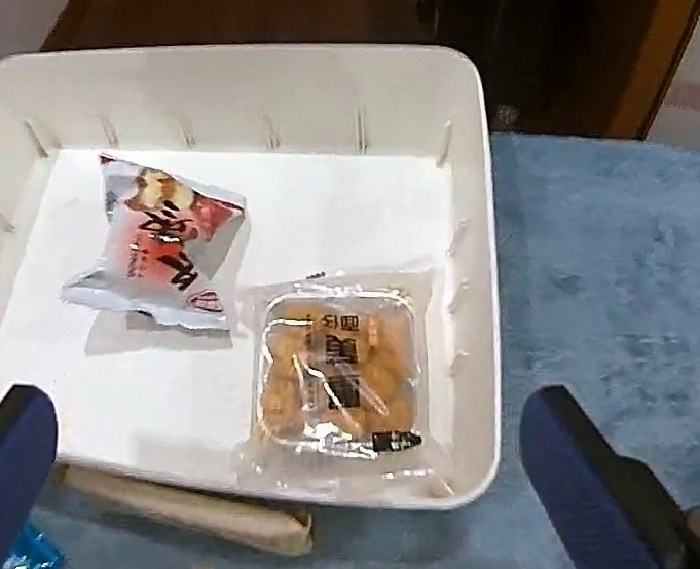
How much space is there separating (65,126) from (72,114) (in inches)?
0.58

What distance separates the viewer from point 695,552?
73mm

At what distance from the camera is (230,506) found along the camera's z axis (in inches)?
10.41

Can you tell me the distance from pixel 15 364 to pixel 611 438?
1.163 feet

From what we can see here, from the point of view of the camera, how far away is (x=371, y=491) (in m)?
0.292

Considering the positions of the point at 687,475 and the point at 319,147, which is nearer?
the point at 687,475

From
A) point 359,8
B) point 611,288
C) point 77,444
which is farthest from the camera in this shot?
point 359,8

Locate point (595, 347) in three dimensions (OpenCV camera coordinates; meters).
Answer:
(0.144, 0.039, 0.349)

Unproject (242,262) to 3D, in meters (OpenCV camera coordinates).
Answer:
(-0.066, -0.013, 0.381)

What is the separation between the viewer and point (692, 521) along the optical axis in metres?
0.078

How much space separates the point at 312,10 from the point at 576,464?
5.064ft

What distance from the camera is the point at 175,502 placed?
264 mm

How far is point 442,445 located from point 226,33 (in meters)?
1.366

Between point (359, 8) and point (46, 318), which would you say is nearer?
point (46, 318)

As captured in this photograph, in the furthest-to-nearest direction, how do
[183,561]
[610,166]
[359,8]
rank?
[359,8], [610,166], [183,561]

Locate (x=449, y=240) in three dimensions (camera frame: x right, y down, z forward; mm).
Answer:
(61, -26, 382)

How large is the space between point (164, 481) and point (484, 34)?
41.27 inches

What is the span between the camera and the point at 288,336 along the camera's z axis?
318 millimetres

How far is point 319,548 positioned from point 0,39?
52.72 inches

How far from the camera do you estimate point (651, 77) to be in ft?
2.713

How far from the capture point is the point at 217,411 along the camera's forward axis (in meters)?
0.339

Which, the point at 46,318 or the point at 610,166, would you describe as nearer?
the point at 46,318

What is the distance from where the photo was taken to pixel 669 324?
1.158ft
